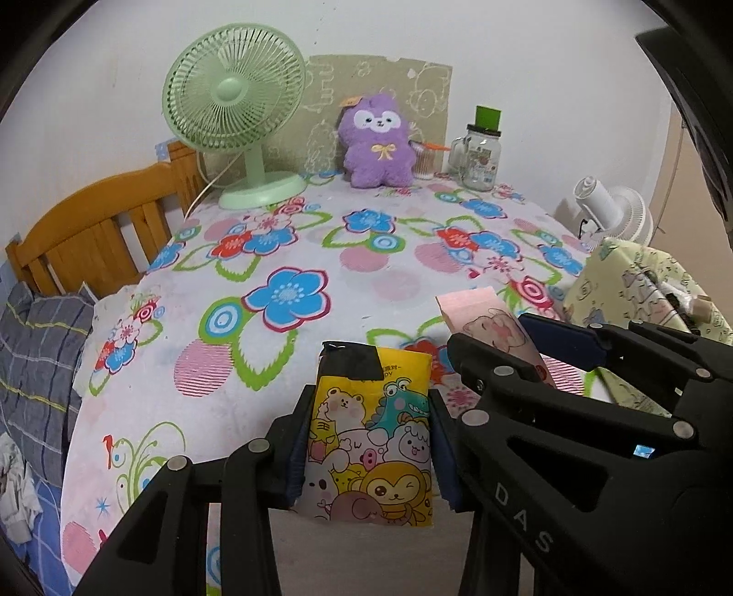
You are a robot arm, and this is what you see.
Could you estimate how far the spot at pixel (439, 407) is from the camera? A rough figure will do.
From the viewpoint of this photo, the spot at pixel (439, 407) is 10 centimeters away.
Is the camera more than 10 centimeters away from the spot at pixel (180, 290)? (yes/no)
yes
Judging from the image, how far is the spot at pixel (439, 407) from the spot at pixel (356, 223)? A rough figure will do.
The segment joining the spot at pixel (439, 407) and the spot at pixel (356, 223) has a length of 32 centimeters.
I'd like the distance from the camera to the spot at pixel (172, 247). A rough figure will do.
The spot at pixel (172, 247) appears at a camera distance of 34 centimeters.
Distance of the spot at pixel (518, 310) from the lens? A rough figure will do.
The depth of the spot at pixel (518, 310) is 25 centimeters.
